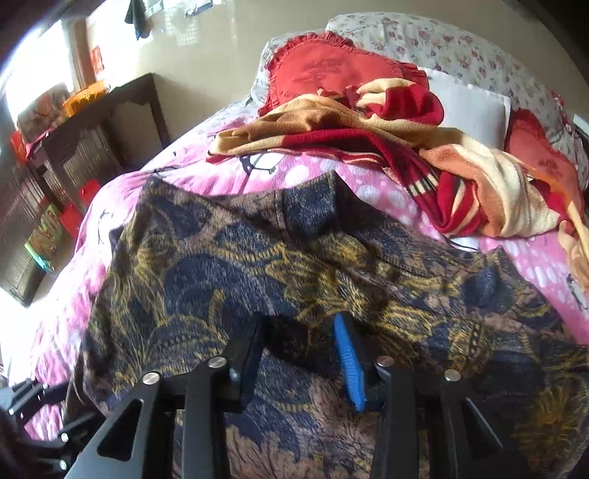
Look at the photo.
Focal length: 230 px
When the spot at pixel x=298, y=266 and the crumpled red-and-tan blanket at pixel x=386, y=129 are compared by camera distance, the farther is the crumpled red-and-tan blanket at pixel x=386, y=129.
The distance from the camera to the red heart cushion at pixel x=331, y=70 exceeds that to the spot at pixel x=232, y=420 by 301 millimeters.
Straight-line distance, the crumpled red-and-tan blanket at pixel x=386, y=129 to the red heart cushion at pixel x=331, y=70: 407 millimeters.
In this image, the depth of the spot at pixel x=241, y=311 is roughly 118 millimeters.
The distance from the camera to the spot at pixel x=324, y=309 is 115 millimeters.
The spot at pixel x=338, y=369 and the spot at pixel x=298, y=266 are 58 millimeters apart.
